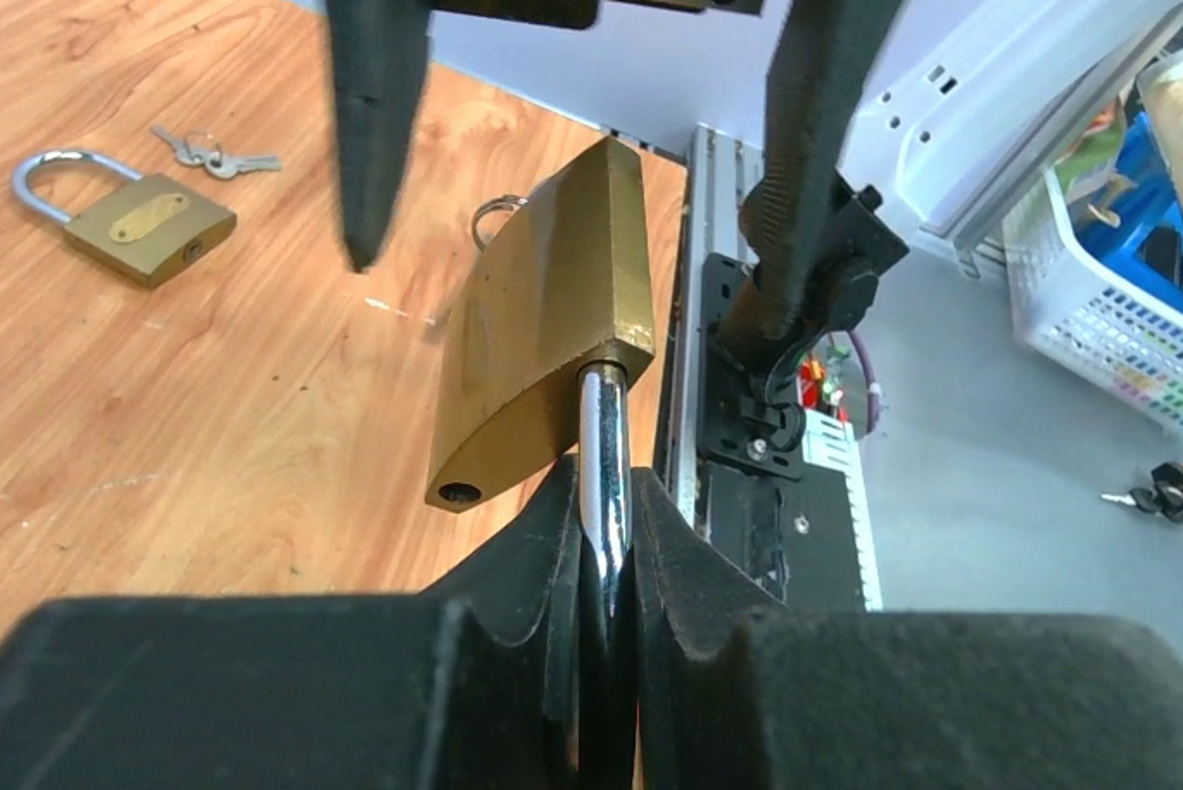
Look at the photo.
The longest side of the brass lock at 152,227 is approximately 10.7 centimetres.
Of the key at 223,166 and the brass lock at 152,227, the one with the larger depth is the key.
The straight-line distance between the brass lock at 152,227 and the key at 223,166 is 8.2 centimetres.
